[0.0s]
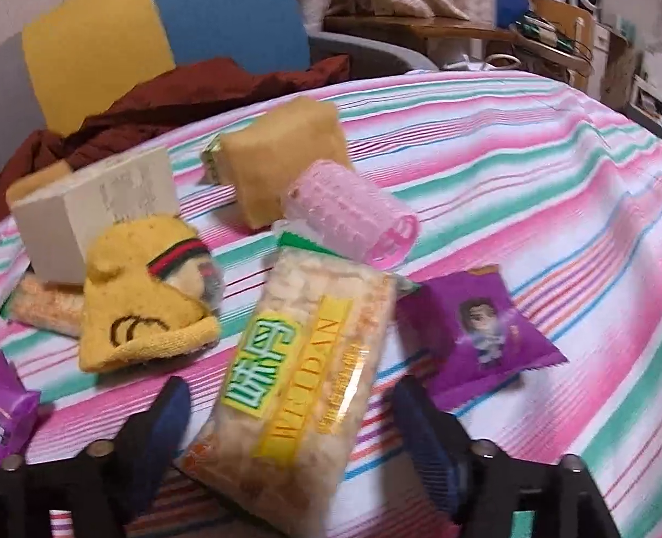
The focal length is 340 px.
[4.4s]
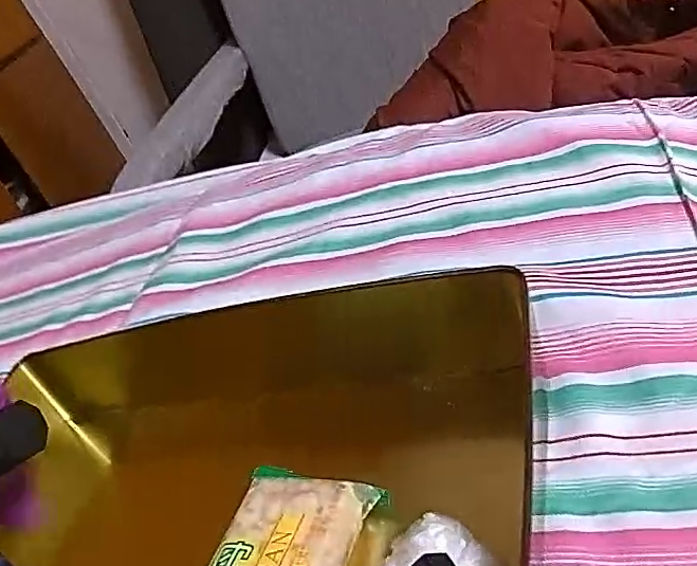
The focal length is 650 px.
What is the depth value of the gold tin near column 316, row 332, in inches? The gold tin near column 316, row 332 is at a depth of 10.8 inches.
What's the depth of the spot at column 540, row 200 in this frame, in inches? The spot at column 540, row 200 has a depth from the camera of 13.6 inches.
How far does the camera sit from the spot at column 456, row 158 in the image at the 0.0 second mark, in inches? From the lens, the spot at column 456, row 158 in the image at the 0.0 second mark is about 9.4 inches away.
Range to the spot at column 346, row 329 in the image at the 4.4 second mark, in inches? The spot at column 346, row 329 in the image at the 4.4 second mark lies at roughly 10.6 inches from the camera.
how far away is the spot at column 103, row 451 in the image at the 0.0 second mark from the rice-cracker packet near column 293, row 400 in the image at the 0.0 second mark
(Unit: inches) The distance separating the rice-cracker packet near column 293, row 400 in the image at the 0.0 second mark and the spot at column 103, row 451 in the image at the 0.0 second mark is roughly 2.4 inches.
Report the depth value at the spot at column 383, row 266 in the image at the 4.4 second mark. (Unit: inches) The estimated depth of the spot at column 383, row 266 in the image at the 4.4 second mark from the camera is 13.7 inches.
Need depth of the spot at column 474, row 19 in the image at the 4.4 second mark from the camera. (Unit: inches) The camera depth at the spot at column 474, row 19 in the image at the 4.4 second mark is 22.2 inches.
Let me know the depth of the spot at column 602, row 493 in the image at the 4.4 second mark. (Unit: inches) The spot at column 602, row 493 in the image at the 4.4 second mark lies at roughly 7.9 inches from the camera.
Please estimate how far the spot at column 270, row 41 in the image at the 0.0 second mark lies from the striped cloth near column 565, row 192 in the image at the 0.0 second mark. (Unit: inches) The distance of the spot at column 270, row 41 in the image at the 0.0 second mark from the striped cloth near column 565, row 192 in the image at the 0.0 second mark is about 33.8 inches.
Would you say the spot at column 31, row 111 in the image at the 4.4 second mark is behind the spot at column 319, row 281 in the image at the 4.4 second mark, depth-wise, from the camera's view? Yes.
